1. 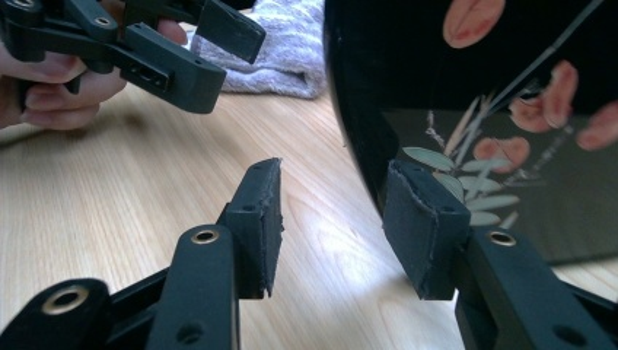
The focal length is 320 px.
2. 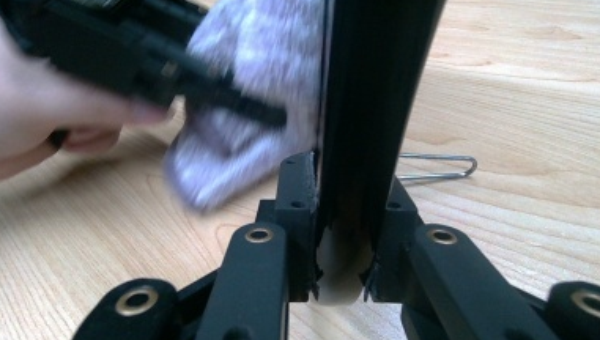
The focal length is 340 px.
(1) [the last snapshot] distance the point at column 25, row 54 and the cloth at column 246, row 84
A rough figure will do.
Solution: That's roughly 0.10m.
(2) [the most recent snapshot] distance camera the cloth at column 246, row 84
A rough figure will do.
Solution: About 0.17m.
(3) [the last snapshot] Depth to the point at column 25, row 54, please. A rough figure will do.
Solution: About 0.15m from the camera.
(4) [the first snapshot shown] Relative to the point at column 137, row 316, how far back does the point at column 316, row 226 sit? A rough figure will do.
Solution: The point at column 316, row 226 sits 0.11m further back.
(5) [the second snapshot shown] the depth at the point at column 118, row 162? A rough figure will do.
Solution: The depth is 0.24m.
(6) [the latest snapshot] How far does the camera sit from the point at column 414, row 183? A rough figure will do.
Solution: It's roughly 0.18m from the lens.
